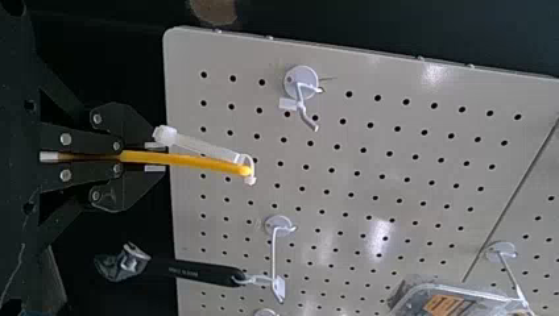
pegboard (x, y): (356,211)
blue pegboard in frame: 0.
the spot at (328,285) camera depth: 16in.
